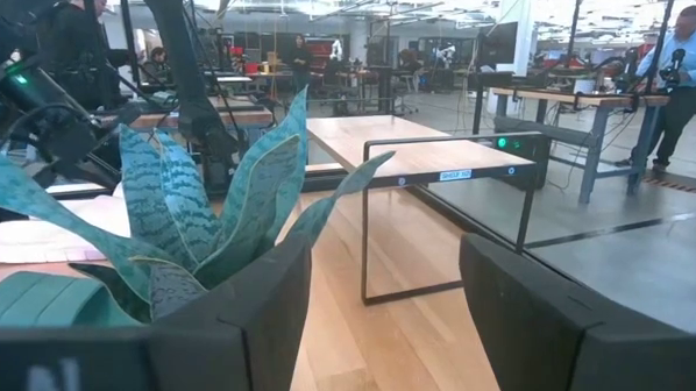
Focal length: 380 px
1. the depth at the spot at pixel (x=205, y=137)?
0.695 m or so.
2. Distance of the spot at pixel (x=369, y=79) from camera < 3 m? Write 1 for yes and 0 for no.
0
